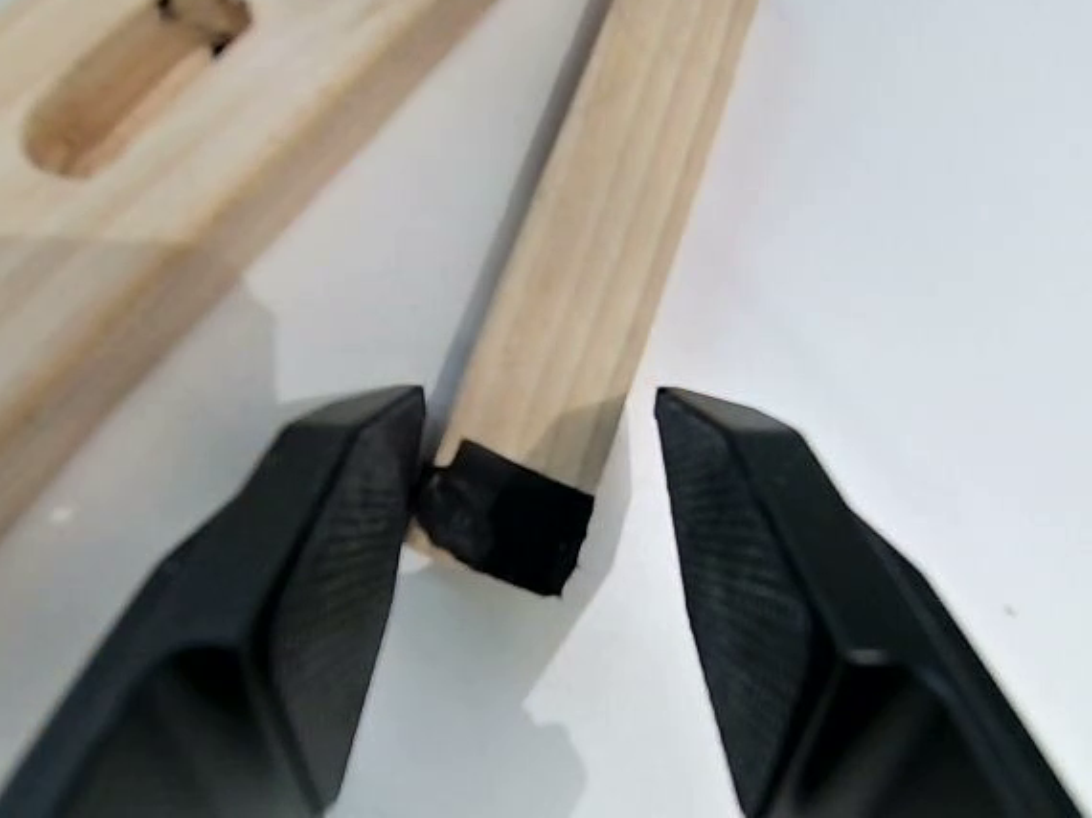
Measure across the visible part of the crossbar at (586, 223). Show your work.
True size ≈ 2.6 cm
Opposite edges: (532, 206), (672, 252)
Size in the image = √((672 - 532)² + (252 - 206)²) = 147 px
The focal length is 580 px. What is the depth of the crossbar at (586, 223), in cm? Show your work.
Depth = focal length × true size / size in the image = 580 × 2.6 / 147 = 10.3 cm
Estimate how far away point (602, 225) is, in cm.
10.2
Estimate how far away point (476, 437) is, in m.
0.09
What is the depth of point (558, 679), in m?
0.09
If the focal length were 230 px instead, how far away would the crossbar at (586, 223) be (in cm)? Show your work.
Depth = focal length × true size / size in the image = 230 × 2.6 / 147 = 4.1 cm
